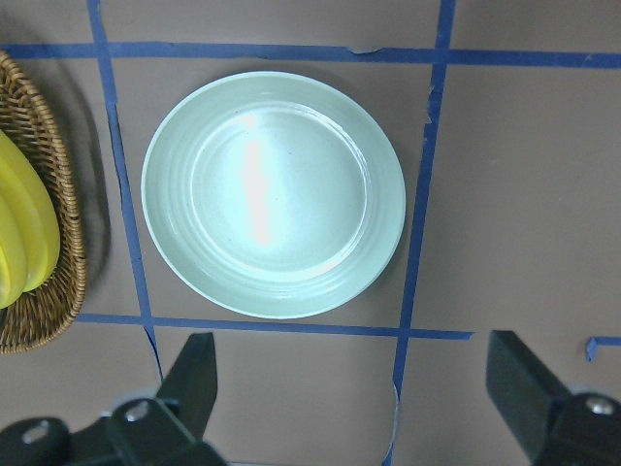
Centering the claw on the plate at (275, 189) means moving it 5 centimetres to the left and 3 centimetres up.
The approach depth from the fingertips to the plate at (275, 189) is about 20 centimetres.
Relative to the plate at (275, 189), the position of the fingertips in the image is lower.
